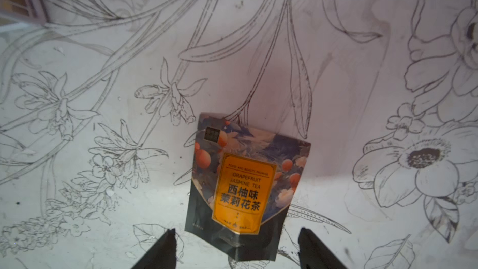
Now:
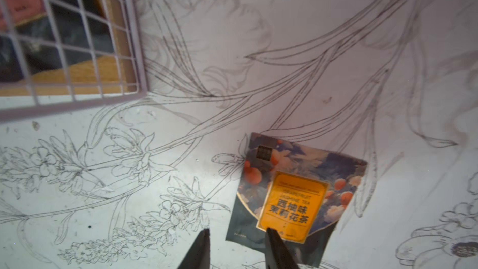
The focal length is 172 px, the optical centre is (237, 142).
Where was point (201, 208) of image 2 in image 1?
[136, 158]
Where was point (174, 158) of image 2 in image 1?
[94, 100]
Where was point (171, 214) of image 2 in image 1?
[105, 170]
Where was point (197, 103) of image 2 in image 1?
[105, 30]
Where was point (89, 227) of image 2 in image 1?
[18, 203]
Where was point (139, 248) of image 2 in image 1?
[79, 221]
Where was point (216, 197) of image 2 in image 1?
[149, 141]
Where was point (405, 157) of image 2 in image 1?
[334, 60]
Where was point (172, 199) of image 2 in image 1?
[102, 151]
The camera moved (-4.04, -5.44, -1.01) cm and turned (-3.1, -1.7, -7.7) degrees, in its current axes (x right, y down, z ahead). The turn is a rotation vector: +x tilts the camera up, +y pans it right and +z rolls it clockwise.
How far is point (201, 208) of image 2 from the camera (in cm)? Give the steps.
In image 1: (136, 158)
Lens distortion: small
With the camera's turn undone = (136, 158) rotated by (3.1, 1.7, 7.7) degrees = (142, 135)
Disparity in y = 135 - 208 = -73 px
Pixels from centre = 135 - 142 = -7 px
Depth = (focal length * move down - pixels from centre * move ahead) / disparity = (172 * (-5.44) - (-7) * (-1.01)) / (-73) = (-935.68 - 7.07) / (-73) = -942.75 / (-73) = 12.9 cm
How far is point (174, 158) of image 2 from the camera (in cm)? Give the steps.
In image 1: (94, 100)
Lens distortion: small
With the camera's turn undone = (94, 100) rotated by (3.1, 1.7, 7.7) degrees = (107, 73)
Disparity in y = 73 - 158 = -85 px
Pixels from centre = 73 - 142 = -69 px
Depth = (focal length * move down - pixels from centre * move ahead) / disparity = (172 * (-5.44) - (-69) * (-1.01)) / (-85) = (-935.68 - 69.69) / (-85) = -1005.37 / (-85) = 11.8 cm
